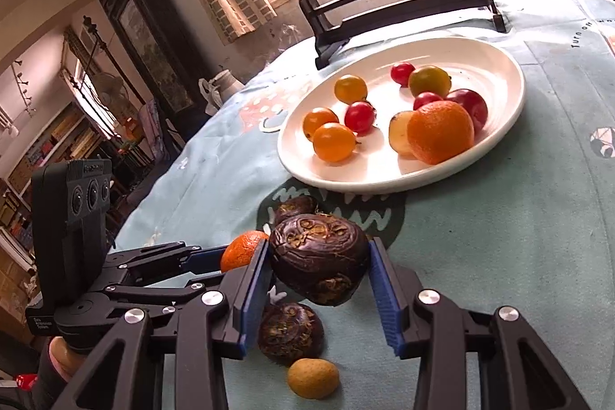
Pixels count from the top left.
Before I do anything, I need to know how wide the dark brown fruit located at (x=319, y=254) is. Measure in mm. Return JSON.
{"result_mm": 42}
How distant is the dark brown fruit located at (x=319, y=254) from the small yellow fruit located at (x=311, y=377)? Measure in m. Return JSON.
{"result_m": 0.075}
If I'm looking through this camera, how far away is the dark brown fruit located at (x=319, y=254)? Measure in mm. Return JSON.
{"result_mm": 103}
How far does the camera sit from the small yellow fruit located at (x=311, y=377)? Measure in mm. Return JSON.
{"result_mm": 114}
